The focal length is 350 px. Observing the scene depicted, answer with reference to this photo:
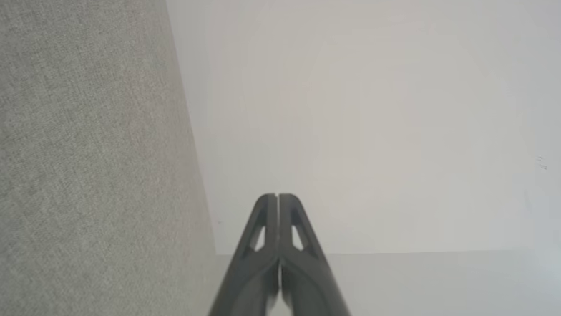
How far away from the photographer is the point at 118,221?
25.6 centimetres

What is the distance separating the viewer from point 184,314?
0.400m

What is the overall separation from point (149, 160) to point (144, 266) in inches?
3.55

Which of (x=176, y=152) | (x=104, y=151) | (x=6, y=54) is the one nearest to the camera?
(x=6, y=54)

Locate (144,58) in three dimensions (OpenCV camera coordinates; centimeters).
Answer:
(-12.3, -8.9, 31.6)

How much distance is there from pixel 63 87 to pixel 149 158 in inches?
4.65

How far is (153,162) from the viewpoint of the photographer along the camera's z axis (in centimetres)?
32.2

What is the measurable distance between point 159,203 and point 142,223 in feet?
0.123

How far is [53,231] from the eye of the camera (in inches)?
7.61

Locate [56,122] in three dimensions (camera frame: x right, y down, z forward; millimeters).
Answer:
(-126, -20, 197)

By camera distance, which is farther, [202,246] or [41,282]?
[202,246]

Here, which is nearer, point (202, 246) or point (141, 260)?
point (141, 260)

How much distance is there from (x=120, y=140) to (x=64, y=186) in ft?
0.226

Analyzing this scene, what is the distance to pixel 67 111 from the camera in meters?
0.206

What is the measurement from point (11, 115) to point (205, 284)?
1.238 feet

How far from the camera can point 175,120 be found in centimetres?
39.8

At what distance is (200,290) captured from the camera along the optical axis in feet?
1.526

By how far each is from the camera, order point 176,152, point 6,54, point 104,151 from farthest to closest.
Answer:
1. point 176,152
2. point 104,151
3. point 6,54

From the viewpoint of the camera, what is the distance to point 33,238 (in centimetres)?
18.0

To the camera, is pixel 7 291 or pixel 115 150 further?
pixel 115 150

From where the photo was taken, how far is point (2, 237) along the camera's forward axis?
16.3 centimetres

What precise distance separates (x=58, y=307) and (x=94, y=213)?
5.7 cm

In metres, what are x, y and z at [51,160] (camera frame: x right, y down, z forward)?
(-0.125, 0.002, 0.192)
